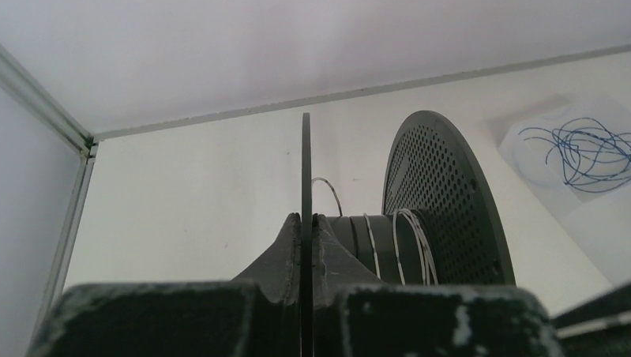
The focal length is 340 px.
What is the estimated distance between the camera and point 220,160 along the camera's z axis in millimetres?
582

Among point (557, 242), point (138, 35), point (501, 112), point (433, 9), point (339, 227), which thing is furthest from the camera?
point (501, 112)

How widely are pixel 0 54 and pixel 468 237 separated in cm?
66.6

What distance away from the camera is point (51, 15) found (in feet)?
1.524

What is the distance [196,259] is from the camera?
490 millimetres

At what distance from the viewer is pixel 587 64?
63.9cm

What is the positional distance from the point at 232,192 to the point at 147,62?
0.830ft

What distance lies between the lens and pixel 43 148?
1.860ft

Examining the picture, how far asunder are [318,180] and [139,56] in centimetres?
34.8

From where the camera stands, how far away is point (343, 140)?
0.586 meters

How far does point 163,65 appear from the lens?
55.5cm

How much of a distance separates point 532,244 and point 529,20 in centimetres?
39.3

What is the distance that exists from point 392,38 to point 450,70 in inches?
6.18

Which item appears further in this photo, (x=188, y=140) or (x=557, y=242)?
(x=188, y=140)

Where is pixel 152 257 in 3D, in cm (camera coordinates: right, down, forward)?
(-24.2, 11.6, 49.6)

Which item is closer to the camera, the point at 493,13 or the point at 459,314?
the point at 459,314

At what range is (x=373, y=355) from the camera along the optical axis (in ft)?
0.098

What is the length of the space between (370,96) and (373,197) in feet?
0.705

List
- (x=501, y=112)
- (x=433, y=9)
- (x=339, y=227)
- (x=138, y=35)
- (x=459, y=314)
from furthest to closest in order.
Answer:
(x=501, y=112) → (x=433, y=9) → (x=138, y=35) → (x=339, y=227) → (x=459, y=314)

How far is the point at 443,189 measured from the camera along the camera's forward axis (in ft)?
0.503

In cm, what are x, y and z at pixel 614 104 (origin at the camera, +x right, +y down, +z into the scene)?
(46.1, -11.4, 52.5)

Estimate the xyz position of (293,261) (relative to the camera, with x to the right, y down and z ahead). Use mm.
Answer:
(-6, 23, 93)

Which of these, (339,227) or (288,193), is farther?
(288,193)
